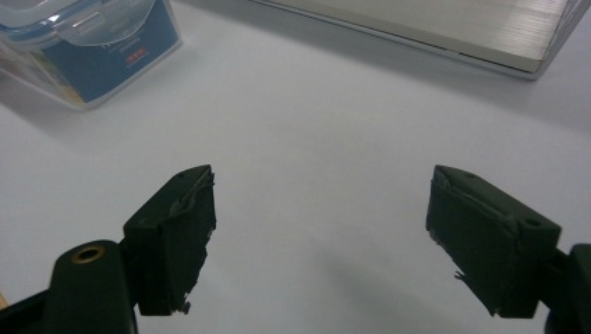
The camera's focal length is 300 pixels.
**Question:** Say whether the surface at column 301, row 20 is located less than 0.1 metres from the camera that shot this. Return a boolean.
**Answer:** false

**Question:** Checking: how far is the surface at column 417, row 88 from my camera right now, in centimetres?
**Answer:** approximately 21.9 centimetres

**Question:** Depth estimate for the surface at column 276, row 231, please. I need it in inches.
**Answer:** approximately 6.4 inches

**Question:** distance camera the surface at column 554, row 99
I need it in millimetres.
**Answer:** approximately 199 millimetres

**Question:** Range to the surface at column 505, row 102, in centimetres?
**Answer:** approximately 20.2 centimetres

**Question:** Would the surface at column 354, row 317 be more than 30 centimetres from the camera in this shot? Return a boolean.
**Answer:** false

